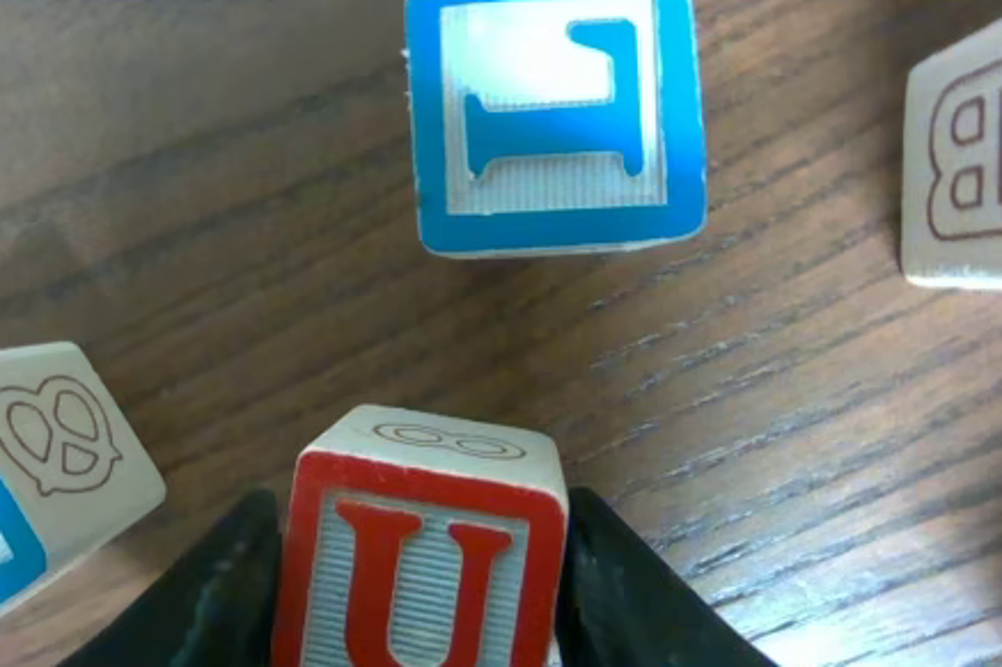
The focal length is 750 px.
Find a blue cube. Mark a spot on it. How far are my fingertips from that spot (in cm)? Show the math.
Where the fingertips would meet: at (401, 532), depth: about 9.5 cm
Blue cube: at (553, 58), depth: about 7.9 cm
Forward = object depth - fingertip depth = 7.9 - 9.5 = -1.6 cm
Right of the fingertips: about 1.6 cm
Down from the fingertips: about -5.6 cm
Total distance = sqrt(forward^2 + right^2 + down^2) = sqrt((-1.6)^2 + 1.6^2 + (-5.6)^2) = 6.0 cm
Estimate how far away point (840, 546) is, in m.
0.102
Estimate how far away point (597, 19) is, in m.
0.078
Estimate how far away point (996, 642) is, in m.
0.099
